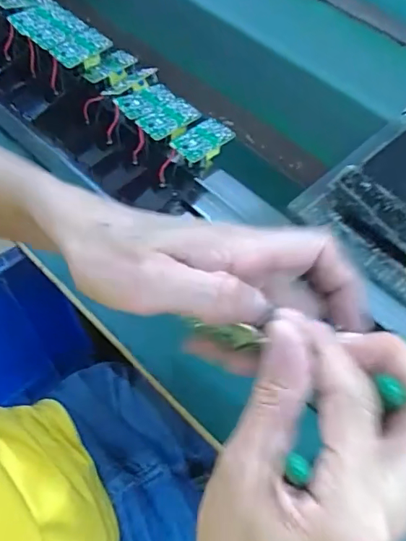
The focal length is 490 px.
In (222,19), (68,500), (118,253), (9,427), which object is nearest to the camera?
(118,253)

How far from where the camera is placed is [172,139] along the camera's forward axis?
50.5 centimetres

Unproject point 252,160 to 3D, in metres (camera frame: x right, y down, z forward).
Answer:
(0.063, -0.140, 0.619)

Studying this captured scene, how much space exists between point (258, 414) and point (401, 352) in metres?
0.06

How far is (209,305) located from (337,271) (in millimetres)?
67

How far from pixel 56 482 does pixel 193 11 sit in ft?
2.49

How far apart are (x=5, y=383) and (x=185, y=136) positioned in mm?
492

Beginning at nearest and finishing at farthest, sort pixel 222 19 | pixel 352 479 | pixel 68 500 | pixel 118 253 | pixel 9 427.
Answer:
pixel 352 479
pixel 118 253
pixel 68 500
pixel 9 427
pixel 222 19

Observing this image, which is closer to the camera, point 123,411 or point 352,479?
point 352,479

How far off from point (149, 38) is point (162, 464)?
737 mm

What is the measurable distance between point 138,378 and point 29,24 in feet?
1.40

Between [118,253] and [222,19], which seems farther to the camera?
[222,19]

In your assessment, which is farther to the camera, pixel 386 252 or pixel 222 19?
pixel 222 19

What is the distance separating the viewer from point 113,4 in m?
0.85

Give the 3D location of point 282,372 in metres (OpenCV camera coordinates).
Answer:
(0.032, 0.042, 0.200)

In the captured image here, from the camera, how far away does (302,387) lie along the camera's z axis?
0.20m

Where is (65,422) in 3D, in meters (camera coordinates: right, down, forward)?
(-0.150, 0.165, 0.538)

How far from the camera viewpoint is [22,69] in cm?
57.2

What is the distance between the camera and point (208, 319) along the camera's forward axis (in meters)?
0.22

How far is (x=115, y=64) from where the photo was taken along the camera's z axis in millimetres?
569

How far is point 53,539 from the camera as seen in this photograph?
0.43m

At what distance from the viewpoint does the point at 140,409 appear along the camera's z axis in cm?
55.2

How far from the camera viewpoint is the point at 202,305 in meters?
0.21
